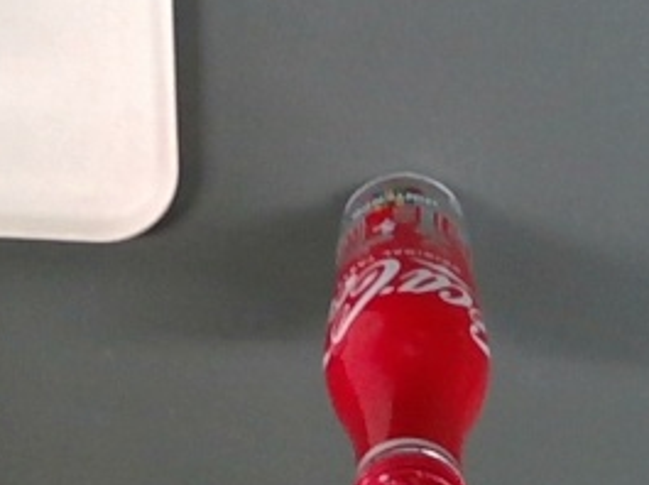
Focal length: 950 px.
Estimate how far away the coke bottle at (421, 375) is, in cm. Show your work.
True span ≈ 4.8 cm
Opposite edges: (324, 375), (488, 375)
Apparent span = 488 - 324 = 164 px
Distance from the camera = focal length * true span / apparent span = 950 * 4.8 / 164 = 27.8 cm
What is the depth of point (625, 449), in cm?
42.7
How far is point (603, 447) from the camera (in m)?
0.427
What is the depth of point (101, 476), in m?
0.443
